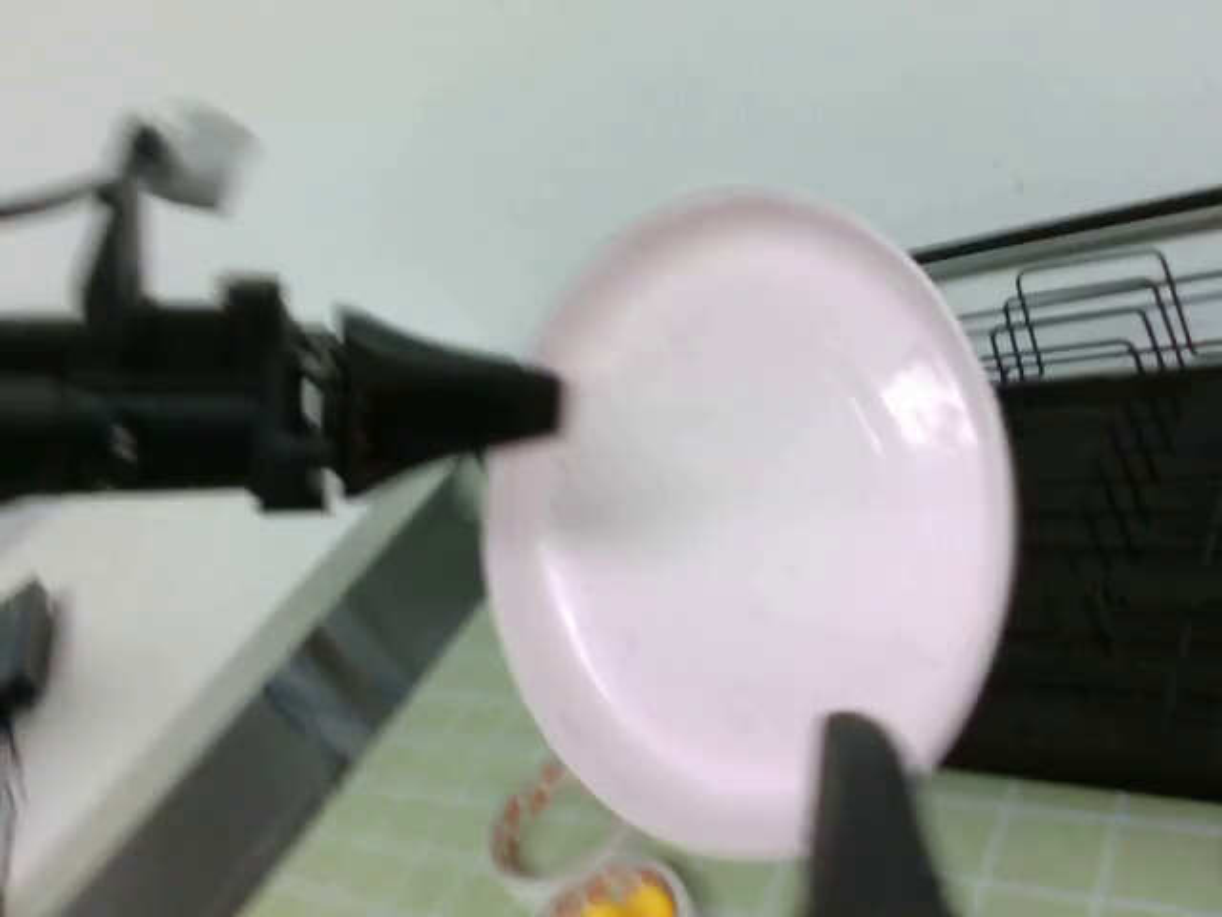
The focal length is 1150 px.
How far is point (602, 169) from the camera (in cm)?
82.5
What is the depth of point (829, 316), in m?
0.335
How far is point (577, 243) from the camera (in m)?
0.885
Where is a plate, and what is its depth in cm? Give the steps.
Position in the image: (757, 543)
Opposite edges: (634, 824), (873, 232)
Apparent span = sqrt((873 - 634)**2 + (824 - 232)**2) = 638 px
Real span ~ 19.1 cm
Distance from the camera = focal length * real span / apparent span = 1150 * 19.1 / 638 = 34.4 cm
